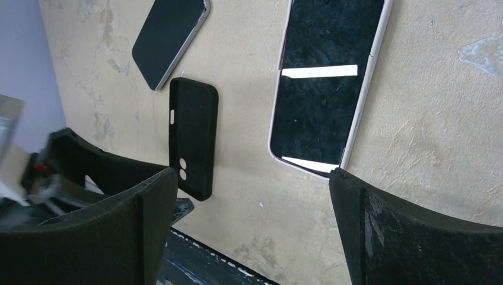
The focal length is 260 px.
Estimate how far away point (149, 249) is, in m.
0.109
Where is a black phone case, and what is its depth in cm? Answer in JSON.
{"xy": [193, 94], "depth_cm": 30.6}
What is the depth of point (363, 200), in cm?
10.3
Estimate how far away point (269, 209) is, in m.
0.281
